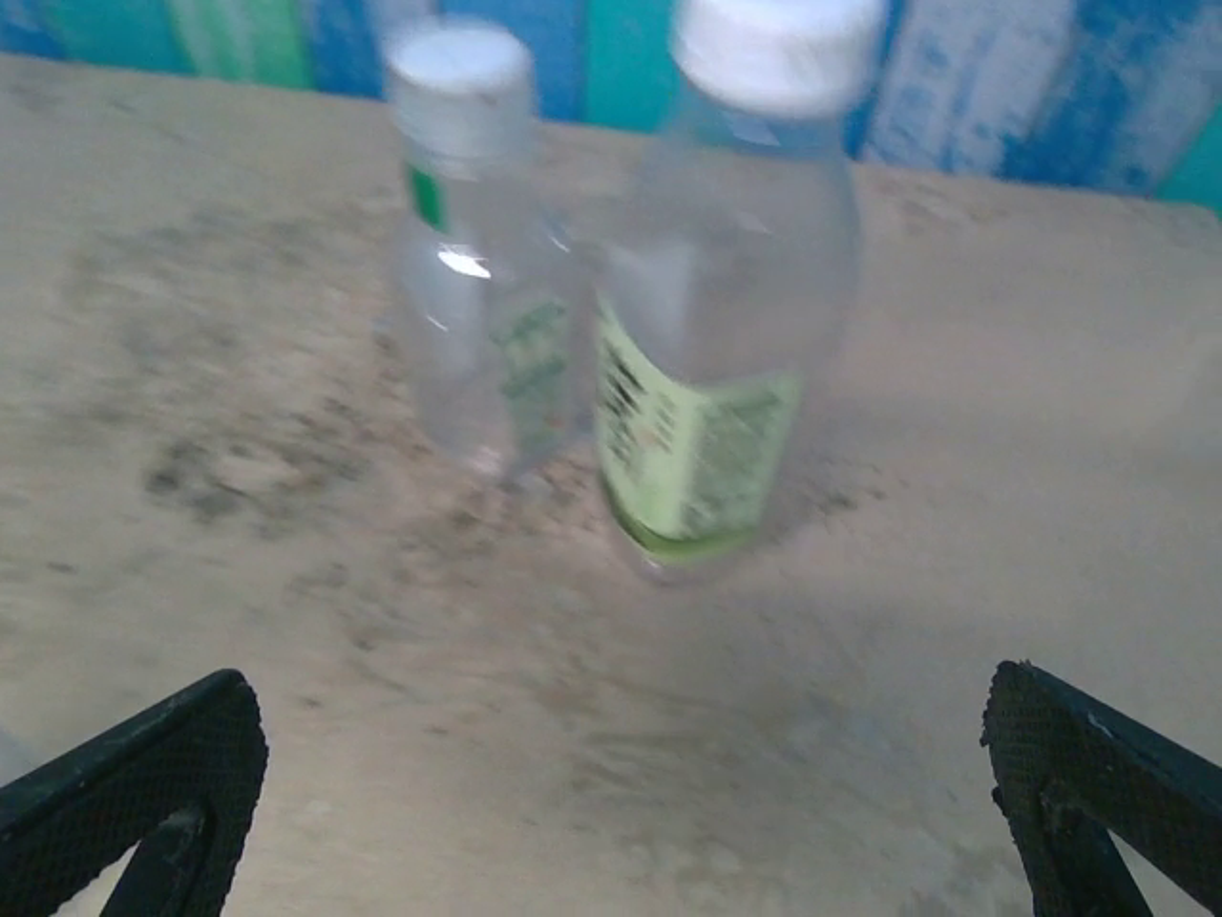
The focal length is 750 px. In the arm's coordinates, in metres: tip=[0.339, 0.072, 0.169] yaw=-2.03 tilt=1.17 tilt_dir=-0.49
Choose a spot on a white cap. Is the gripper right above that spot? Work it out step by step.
White cap: at (459, 62)
Where the gripper would land: (593, 906)
Offset right in the picture ≈ -0.044 m
Offset up in the picture ≈ 0.173 m
Picture right, in the arm's axes = (cos(yaw), sin(yaw)) = (cos(-2.03), sin(-2.03)) = (-0.443, -0.896)
Picture up, in the arm's axes = (-sin(yaw), cos(yaw)) = (0.896, -0.443)
Move = offset right × picture right + offset up × picture up = -0.044 × (-0.443, -0.896) + 0.173 × (0.896, -0.443) = (0.174, -0.037) m
Target = tip + move = (0.339, 0.072) + (0.174, -0.037) = (0.513, 0.035) m
Distance to move = √(0.174² + (-0.037)²) = 0.178 m
Lined up (within 0.02 m)? 0.178 ≥ 0.02, so no
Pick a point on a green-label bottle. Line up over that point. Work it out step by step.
Green-label bottle: at (711, 411)
Where the gripper would land: (593, 906)
Offset right in the picture ≈ 0.026 m
Offset up in the picture ≈ 0.099 m
Picture right, in the arm's axes = (cos(yaw), sin(yaw)) = (cos(-2.03), sin(-2.03)) = (-0.443, -0.896)
Picture up, in the arm's axes = (-sin(yaw), cos(yaw)) = (0.896, -0.443)
Move = offset right × picture right + offset up × picture up = 0.026 × (-0.443, -0.896) + 0.099 × (0.896, -0.443) = (0.077, -0.067) m
Target = tip + move = (0.339, 0.072) + (0.077, -0.067) = (0.416, 0.005) m
Distance to move = √(0.077² + (-0.067)²) = 0.102 m
Lined up already (within 0.02 m)? 0.102 ≥ 0.02, so no
